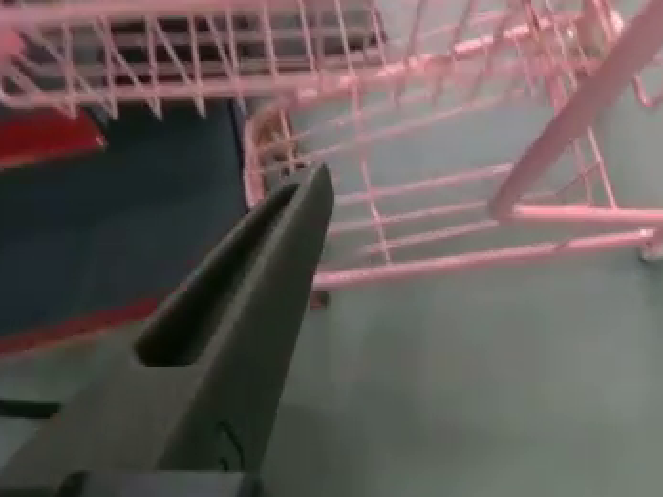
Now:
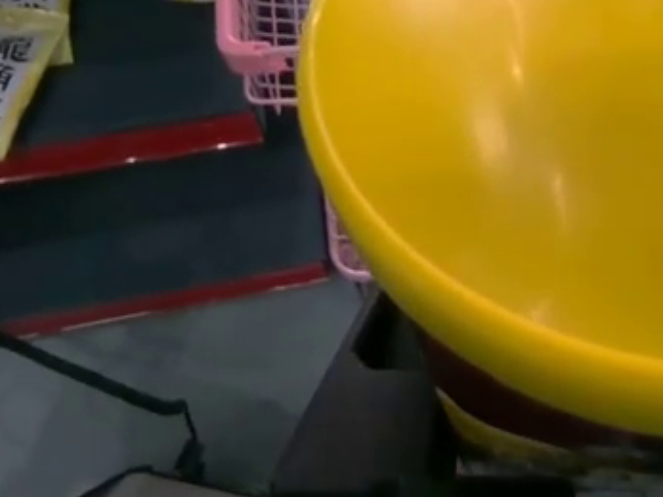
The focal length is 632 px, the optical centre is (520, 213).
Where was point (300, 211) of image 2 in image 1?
[222, 209]
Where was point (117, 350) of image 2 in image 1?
[19, 392]
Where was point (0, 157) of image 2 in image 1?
out of view
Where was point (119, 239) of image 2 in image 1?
out of view
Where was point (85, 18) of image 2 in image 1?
out of view
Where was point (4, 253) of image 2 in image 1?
out of view
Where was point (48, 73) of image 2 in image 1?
out of view
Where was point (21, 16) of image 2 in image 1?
out of view
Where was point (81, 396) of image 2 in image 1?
out of view
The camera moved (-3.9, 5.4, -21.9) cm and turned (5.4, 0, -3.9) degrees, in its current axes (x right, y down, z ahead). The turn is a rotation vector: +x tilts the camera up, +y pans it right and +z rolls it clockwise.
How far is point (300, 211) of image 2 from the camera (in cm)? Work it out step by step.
Same point in image 1: (222, 209)
Lens distortion: small
Corrected for the turn = (222, 209) rotated by (-5.4, 0, 3.9) degrees = (220, 248)
Parallax in x = 220 - 300 = -80 px
Pixels from centre = 220 - 520 = -300 px
Depth = (focal length * move right - pixels from centre * move ahead) / parallax = (632 * (-3.9) - (-300) * (-21.9)) / (-80) = (-2464.8 - 6570) / (-80) = -9034.8 / (-80) = 112.9 cm
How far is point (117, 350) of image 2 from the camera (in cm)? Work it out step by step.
Same point in image 1: (19, 392)
Lens distortion: small
Corrected for the turn = (19, 392) rotated by (-5.4, 0, 3.9) degrees = (-9, 422)
Parallax in x = -9 - 117 = -126 px
Pixels from centre = -9 - 520 = -529 px
Depth = (focal length * move right - pixels from centre * move ahead) / parallax = (632 * (-3.9) - (-529) * (-21.9)) / (-126) = (-2464.8 - 11585.1) / (-126) = -14049.9 / (-126) = 111.5 cm
